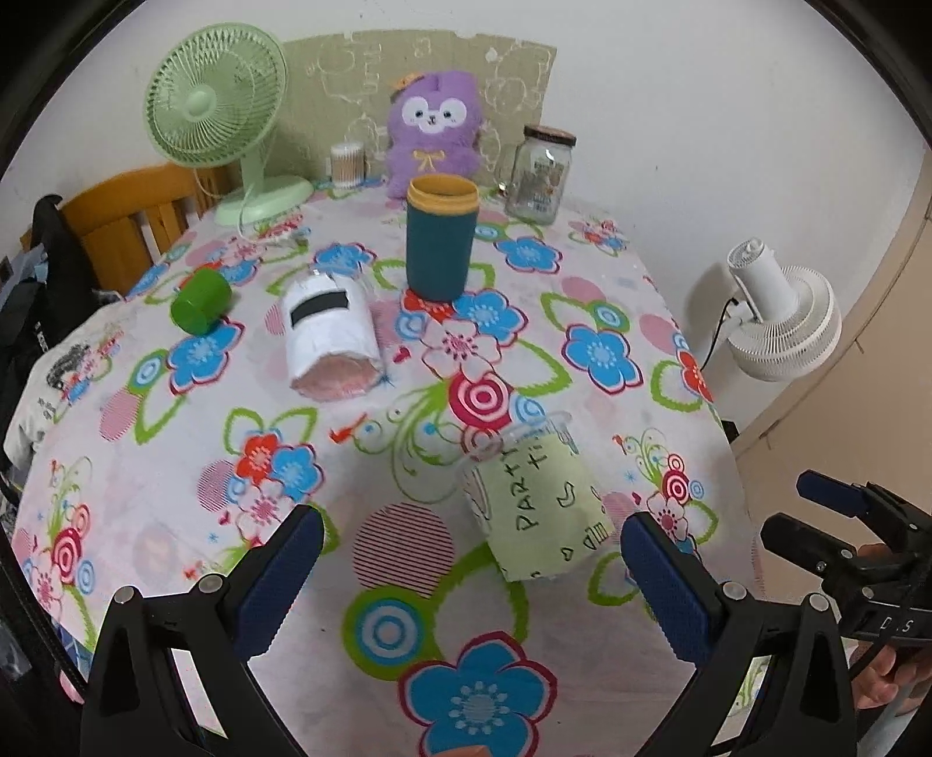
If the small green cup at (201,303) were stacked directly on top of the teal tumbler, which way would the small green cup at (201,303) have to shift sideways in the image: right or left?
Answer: right
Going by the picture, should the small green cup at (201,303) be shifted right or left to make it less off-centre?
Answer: right
